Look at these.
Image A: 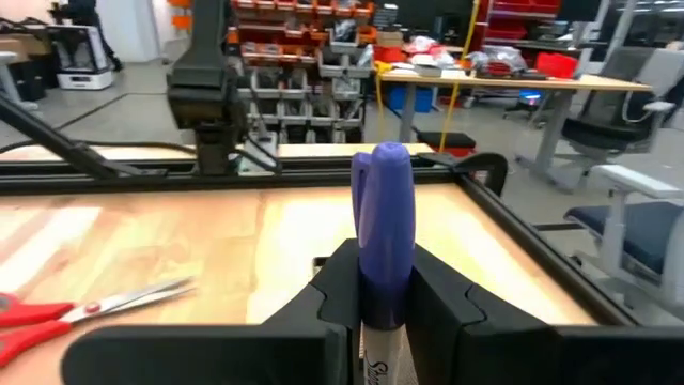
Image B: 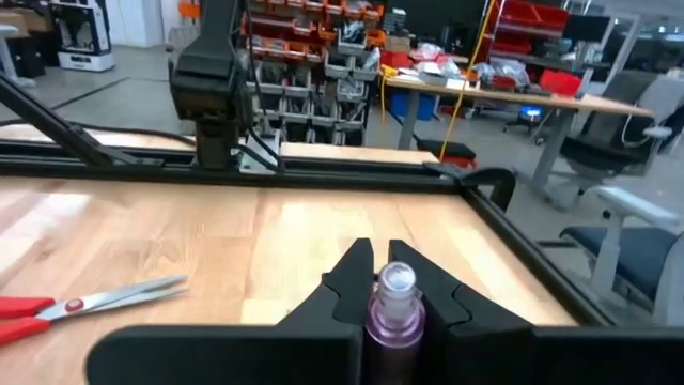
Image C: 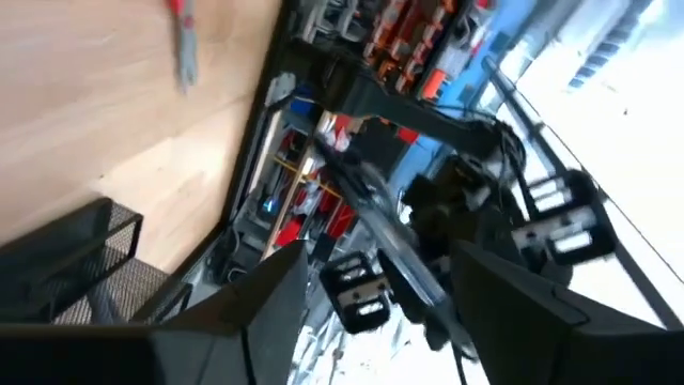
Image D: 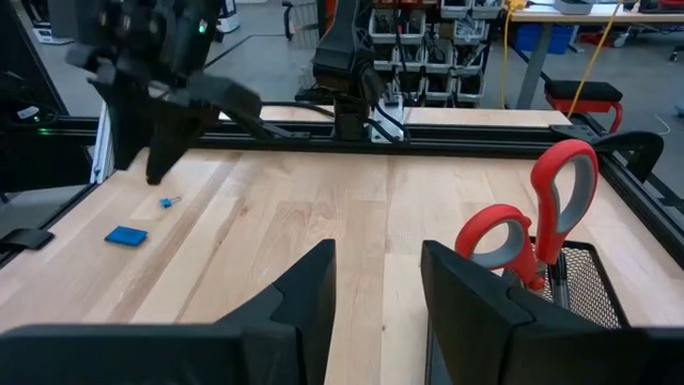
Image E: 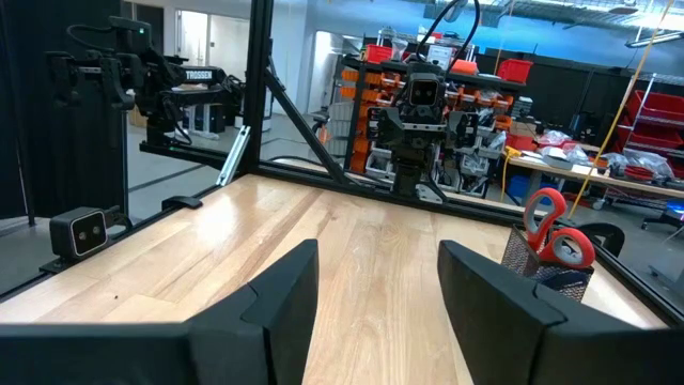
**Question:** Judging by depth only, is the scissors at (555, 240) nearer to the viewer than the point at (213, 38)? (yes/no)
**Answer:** yes

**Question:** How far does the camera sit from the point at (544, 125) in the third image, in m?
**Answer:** I'd estimate 3.15 m.

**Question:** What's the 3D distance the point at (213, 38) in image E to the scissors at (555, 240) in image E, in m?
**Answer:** ~5.57 m

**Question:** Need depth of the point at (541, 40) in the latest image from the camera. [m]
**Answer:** I'd estimate 4.35 m.

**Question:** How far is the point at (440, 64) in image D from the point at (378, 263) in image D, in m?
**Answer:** I'd say 1.88 m.

